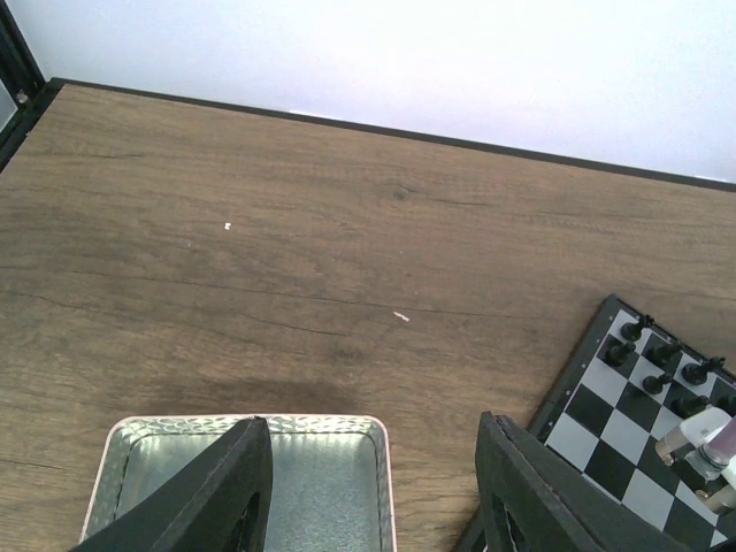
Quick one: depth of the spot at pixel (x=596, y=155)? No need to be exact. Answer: Maybe 58 centimeters.
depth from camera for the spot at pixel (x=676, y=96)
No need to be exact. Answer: Somewhere near 50 centimeters.
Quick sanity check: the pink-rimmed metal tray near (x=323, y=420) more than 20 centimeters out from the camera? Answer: Yes
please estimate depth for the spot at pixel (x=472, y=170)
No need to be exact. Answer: I'd say 52 centimeters.
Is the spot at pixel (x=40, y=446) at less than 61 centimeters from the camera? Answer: Yes
